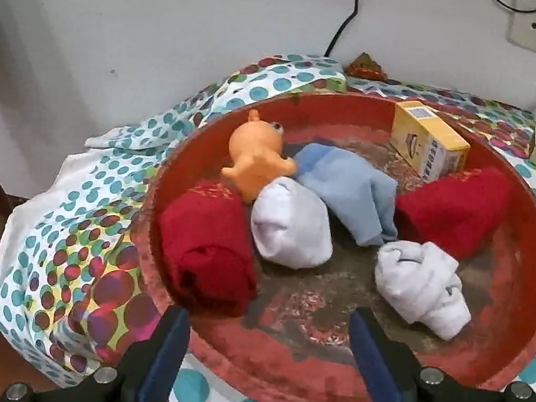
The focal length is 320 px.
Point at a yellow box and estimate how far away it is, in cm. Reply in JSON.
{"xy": [427, 143], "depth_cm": 26.2}
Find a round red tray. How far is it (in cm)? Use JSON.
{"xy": [287, 356], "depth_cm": 18.0}
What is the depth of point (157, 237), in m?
0.206
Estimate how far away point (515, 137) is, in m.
0.349
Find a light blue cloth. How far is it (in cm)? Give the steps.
Location: (357, 191)
Edges: (331, 210), (375, 168)
Apparent span = sqrt((375 - 331)^2 + (210 - 168)^2) = 61 px
Real span ≈ 4.3 cm
Distance from the camera = focal length * real span / apparent span = 320 * 4.3 / 61 = 22.6 cm
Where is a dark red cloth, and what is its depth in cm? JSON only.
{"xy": [457, 210], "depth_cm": 20.1}
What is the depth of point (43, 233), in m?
0.410
